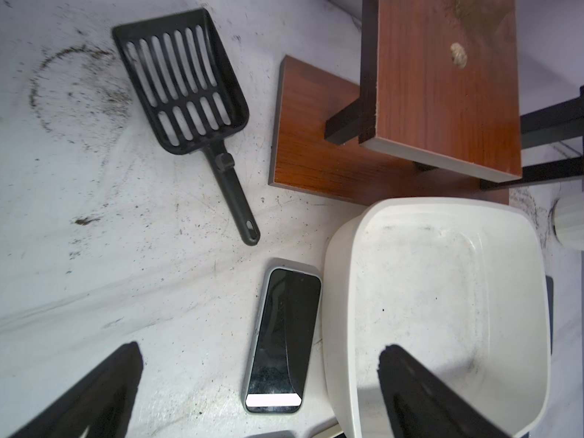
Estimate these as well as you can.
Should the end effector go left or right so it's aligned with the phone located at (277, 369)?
right

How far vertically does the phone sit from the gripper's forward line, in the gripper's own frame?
down 18.7 cm

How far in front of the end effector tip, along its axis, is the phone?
11.9 cm

